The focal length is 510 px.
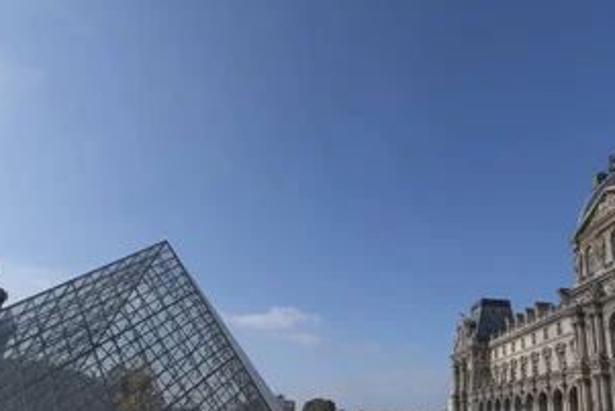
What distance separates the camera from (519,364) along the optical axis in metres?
55.2

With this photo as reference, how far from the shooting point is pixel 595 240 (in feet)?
136

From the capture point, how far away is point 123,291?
31897 millimetres

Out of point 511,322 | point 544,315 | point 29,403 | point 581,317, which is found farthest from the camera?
point 511,322

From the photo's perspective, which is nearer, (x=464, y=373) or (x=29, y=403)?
(x=29, y=403)

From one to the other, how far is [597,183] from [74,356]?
46.5 metres

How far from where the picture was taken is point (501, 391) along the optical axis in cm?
5741

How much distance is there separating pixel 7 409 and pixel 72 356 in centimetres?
332

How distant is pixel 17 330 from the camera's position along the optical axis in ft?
96.6

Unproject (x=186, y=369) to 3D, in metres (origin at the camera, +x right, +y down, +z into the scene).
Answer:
(-6.07, 8.83, 28.67)

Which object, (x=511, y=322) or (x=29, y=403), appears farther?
(x=511, y=322)

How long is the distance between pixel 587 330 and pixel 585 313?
4.47 ft

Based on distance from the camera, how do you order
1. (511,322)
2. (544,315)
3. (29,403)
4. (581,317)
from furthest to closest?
(511,322) → (544,315) → (581,317) → (29,403)

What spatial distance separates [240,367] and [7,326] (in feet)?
38.5

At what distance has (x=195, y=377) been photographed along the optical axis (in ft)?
93.7

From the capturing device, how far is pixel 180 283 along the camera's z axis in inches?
1365

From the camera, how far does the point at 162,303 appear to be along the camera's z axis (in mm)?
32458

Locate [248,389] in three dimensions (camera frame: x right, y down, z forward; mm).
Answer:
(-2982, 10189, 28694)

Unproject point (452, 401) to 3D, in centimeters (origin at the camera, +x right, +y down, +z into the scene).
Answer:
(2263, 3066, 7429)

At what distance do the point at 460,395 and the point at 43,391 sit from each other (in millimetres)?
61098

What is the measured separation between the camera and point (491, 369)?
64.9 metres

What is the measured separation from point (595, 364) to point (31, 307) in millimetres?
37686

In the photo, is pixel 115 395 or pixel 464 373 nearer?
pixel 115 395
